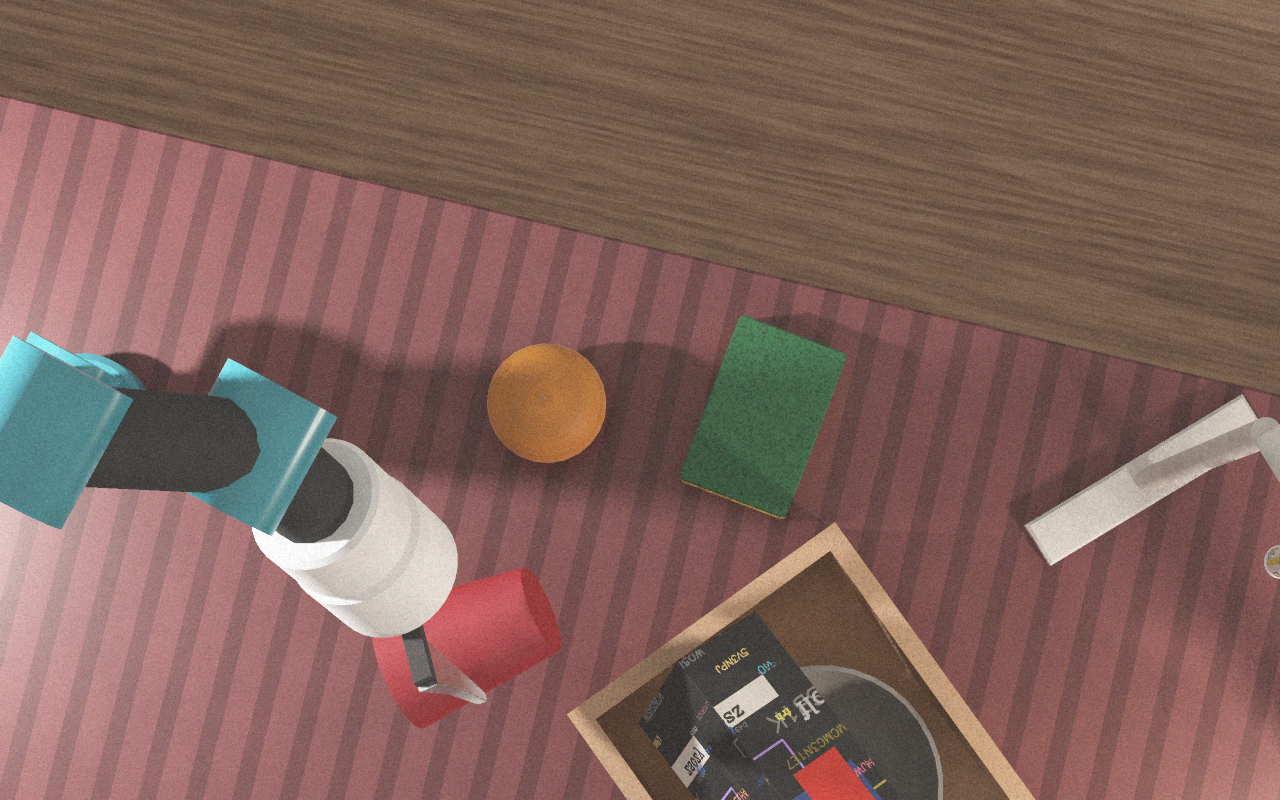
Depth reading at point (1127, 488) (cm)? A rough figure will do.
182

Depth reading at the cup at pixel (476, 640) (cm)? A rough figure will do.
163

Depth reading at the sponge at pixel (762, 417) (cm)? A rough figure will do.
181

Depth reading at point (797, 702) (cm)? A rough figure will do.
167

